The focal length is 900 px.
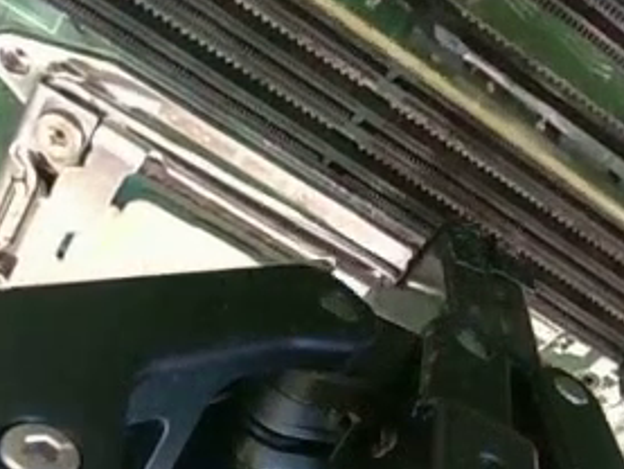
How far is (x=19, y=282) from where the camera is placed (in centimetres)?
18.8

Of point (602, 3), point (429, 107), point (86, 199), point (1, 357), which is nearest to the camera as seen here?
point (1, 357)

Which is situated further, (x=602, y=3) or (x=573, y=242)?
(x=573, y=242)

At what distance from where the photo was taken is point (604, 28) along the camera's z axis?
129mm

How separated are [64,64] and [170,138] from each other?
0.83 inches

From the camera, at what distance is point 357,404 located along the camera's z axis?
0.11 m

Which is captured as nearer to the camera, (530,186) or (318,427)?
(318,427)

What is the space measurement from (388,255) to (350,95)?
0.110ft

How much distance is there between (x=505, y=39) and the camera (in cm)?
14.3

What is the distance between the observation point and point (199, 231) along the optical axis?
170mm

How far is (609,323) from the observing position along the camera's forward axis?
168mm

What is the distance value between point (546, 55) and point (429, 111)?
2.1 cm

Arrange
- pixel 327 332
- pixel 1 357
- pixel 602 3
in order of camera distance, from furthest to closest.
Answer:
pixel 602 3 → pixel 327 332 → pixel 1 357

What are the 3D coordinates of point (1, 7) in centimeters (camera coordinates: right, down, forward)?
(-5.1, -3.7, 15.9)

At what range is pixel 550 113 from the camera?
14.8cm

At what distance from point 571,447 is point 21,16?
11.5 centimetres

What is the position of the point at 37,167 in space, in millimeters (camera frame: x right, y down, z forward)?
(-50, -12, 172)

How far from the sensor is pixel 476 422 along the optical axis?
0.09m

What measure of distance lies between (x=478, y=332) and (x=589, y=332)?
5.8cm

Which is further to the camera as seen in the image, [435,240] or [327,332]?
[435,240]

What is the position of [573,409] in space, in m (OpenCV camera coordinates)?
(0.034, 0.023, 0.113)

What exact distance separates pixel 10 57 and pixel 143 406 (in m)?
0.10

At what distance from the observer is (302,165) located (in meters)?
0.16
